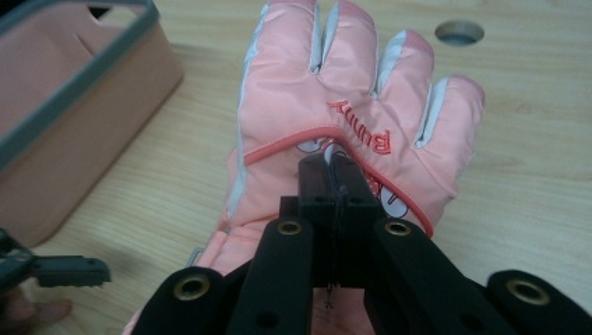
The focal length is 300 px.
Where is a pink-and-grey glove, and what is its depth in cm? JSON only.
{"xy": [330, 99], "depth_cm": 12.5}
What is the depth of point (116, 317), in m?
0.218
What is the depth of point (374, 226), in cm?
7.2
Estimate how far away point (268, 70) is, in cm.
12.7
